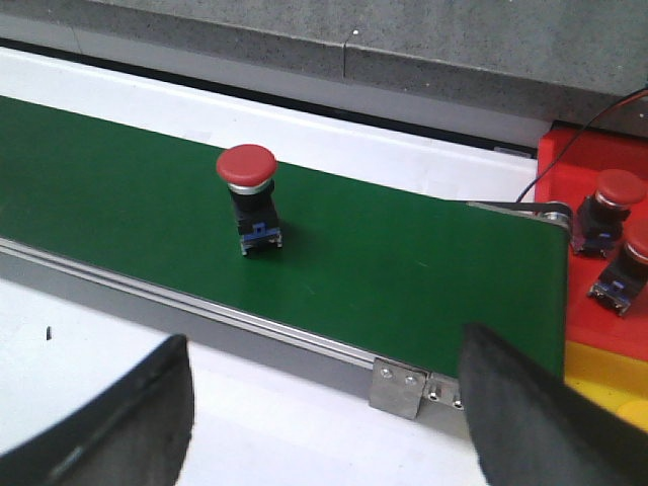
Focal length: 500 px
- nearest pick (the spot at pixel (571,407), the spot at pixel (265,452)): The spot at pixel (571,407)
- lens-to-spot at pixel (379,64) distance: 509 millimeters
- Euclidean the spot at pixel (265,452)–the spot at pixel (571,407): 298 millimeters
